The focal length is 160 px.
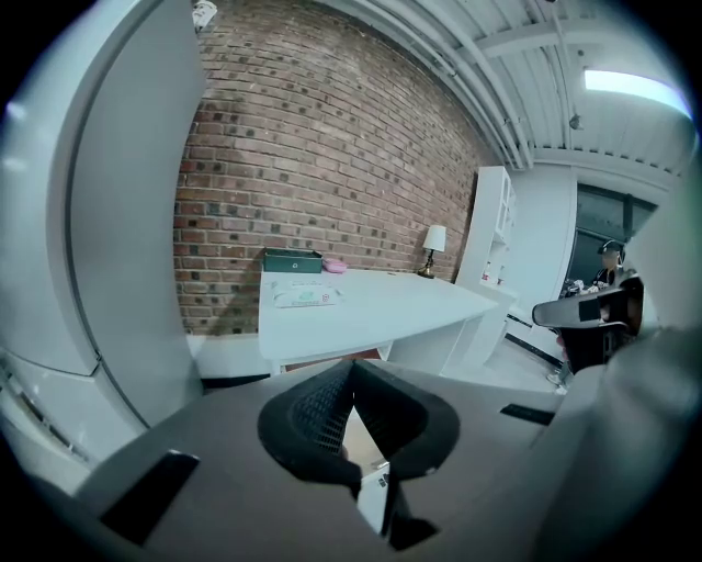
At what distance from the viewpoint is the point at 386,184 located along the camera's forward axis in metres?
0.950

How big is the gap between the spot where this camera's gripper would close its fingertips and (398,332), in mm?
307

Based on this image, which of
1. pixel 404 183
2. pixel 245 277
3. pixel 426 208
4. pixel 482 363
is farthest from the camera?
pixel 482 363

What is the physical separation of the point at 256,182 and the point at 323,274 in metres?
0.524

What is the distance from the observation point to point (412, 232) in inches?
46.61

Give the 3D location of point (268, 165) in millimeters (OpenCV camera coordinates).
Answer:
(-379, -516, 619)

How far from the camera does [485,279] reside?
155.0 cm

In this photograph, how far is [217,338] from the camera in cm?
71.4

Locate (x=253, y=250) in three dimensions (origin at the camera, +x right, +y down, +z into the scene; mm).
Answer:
(-463, -132, 713)

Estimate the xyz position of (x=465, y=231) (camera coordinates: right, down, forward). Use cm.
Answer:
(125.8, -52.9, 159.0)

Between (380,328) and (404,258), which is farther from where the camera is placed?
(404,258)

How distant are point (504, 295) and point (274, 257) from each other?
1.825m

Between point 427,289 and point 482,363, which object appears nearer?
point 427,289

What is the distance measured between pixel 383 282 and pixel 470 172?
5.540 feet

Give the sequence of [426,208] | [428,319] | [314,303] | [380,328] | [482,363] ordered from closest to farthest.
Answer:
[380,328] → [314,303] → [428,319] → [426,208] → [482,363]

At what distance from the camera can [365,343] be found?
334 mm

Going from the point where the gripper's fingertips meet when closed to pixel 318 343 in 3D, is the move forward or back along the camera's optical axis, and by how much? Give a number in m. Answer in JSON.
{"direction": "forward", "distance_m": 0.187}

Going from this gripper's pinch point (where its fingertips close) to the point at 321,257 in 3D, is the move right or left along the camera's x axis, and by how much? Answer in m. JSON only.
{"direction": "left", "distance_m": 0.146}

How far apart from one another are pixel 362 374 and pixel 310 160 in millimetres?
905

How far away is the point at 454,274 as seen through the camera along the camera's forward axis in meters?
1.726

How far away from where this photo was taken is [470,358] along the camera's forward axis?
143.4 centimetres

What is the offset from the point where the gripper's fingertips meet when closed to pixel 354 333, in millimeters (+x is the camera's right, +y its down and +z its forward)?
(-1, 66, 242)

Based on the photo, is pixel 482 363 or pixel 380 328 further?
pixel 482 363

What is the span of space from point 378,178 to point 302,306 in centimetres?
89.2

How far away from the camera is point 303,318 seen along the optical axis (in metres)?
0.365

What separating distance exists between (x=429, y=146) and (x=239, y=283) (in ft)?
5.218

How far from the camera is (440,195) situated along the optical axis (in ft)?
4.033
